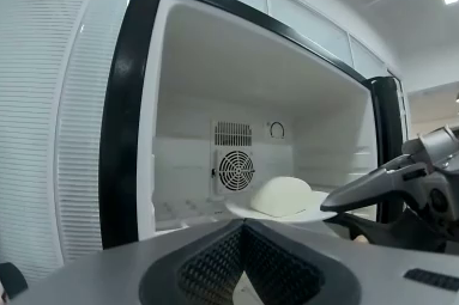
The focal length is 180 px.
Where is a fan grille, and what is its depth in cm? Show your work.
Pixel: (234, 170)
Opposite edges: (236, 150), (236, 190)
Size in the image = 190 - 150 = 40 px
Real size ≈ 8.1 cm
Distance from the camera = focal length * real size / size in the image = 180 * 8.1 / 40 = 36.5 cm
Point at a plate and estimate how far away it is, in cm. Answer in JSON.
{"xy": [313, 209], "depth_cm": 17.4}
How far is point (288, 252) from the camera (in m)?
0.070
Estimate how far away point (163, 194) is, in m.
0.278
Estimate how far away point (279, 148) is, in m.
0.424
